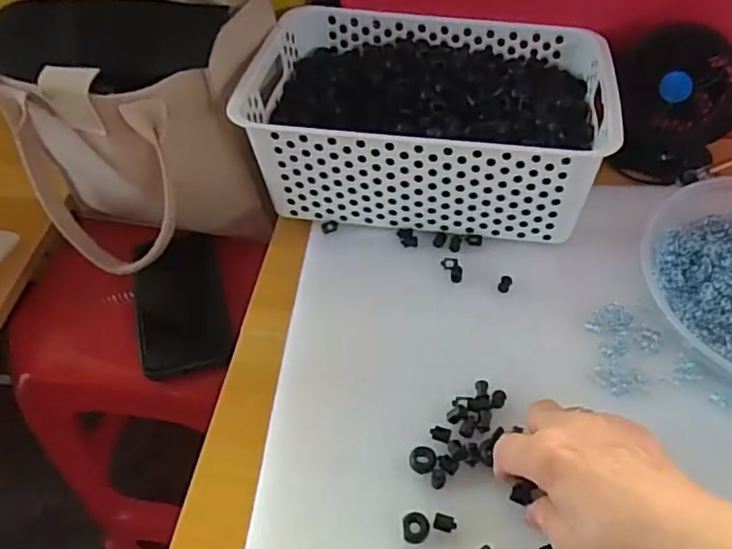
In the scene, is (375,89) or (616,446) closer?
(616,446)

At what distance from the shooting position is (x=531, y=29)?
1.912 ft

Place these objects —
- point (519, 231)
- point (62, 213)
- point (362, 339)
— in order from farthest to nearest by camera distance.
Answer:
point (62, 213)
point (519, 231)
point (362, 339)

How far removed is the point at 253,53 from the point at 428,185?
0.20 meters

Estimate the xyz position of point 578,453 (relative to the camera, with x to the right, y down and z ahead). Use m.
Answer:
(0.113, 0.095, 0.316)

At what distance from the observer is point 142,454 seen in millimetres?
925

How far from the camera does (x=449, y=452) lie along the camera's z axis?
0.41 meters

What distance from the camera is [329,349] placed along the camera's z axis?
1.534 feet

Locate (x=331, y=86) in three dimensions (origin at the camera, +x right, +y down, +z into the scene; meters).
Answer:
(-0.031, -0.173, 0.565)

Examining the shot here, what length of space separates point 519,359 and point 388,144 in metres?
0.19

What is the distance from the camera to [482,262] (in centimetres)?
51.6

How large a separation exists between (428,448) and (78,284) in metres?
0.40

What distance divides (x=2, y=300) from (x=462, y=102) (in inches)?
18.26

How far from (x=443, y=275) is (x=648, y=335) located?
0.17m

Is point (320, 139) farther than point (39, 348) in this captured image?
No

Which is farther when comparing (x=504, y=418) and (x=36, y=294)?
(x=36, y=294)

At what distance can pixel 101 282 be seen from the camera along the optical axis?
62.4 cm

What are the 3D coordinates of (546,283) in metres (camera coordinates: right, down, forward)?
(0.150, 0.007, 0.496)

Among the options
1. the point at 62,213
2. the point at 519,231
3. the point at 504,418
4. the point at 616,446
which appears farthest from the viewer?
the point at 62,213

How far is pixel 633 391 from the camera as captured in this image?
427mm

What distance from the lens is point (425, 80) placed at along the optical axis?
557mm

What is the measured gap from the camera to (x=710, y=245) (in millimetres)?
494

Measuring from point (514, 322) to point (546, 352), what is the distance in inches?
1.38
